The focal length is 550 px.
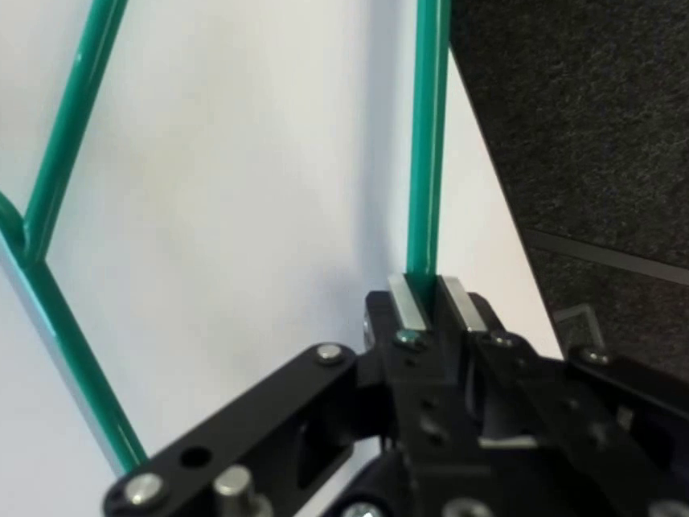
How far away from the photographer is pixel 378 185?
174 millimetres

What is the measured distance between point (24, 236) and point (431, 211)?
127mm

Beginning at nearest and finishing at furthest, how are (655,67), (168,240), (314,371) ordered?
(314,371), (168,240), (655,67)

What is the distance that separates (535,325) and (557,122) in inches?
31.97

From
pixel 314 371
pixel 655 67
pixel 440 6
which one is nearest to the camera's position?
pixel 314 371

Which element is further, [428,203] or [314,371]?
[428,203]

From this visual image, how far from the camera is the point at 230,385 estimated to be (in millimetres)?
192

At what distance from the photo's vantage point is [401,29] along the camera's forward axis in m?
0.162

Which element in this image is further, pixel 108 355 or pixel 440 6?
pixel 108 355

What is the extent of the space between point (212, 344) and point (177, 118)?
7.6 cm

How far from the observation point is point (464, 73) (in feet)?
2.896

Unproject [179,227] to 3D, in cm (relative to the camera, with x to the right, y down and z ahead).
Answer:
(-5.4, -1.0, 17.7)

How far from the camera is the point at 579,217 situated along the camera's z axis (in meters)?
0.943

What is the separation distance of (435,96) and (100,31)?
100 mm

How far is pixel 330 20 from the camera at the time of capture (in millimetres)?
162

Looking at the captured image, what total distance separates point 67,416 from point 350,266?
0.116 m

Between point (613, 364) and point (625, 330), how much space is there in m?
0.976

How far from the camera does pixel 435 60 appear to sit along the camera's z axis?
15.5cm

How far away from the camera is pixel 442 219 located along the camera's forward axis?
0.175m

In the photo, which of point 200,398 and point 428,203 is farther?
point 200,398

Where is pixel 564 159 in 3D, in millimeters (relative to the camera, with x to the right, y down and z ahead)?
(360, -163, 920)

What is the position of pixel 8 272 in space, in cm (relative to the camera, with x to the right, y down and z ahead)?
(-11.2, 0.5, 17.7)

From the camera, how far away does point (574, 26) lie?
0.870 m
